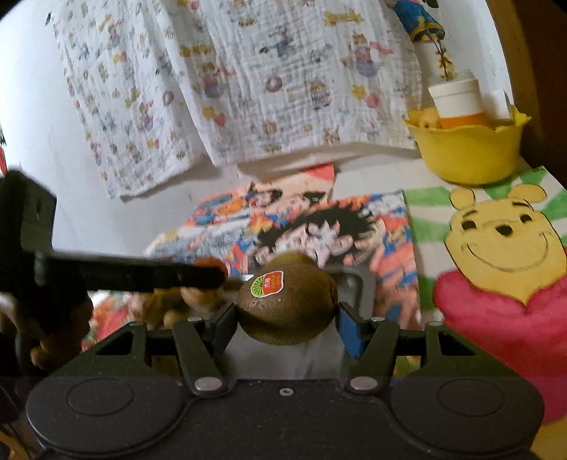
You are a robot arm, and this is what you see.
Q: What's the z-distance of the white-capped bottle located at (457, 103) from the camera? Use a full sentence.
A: The scene depth at the white-capped bottle located at (457, 103) is 268 millimeters.
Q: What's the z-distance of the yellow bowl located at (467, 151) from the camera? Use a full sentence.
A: The scene depth at the yellow bowl located at (467, 151) is 271 millimeters.
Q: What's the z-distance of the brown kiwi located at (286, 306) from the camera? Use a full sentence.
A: The scene depth at the brown kiwi located at (286, 306) is 121 millimeters.
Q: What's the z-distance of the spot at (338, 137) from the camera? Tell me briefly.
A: The scene depth at the spot at (338, 137) is 474 millimeters.
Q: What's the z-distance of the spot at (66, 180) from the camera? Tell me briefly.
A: The scene depth at the spot at (66, 180) is 873 millimeters.
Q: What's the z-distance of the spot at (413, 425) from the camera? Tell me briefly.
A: The scene depth at the spot at (413, 425) is 40 millimeters.
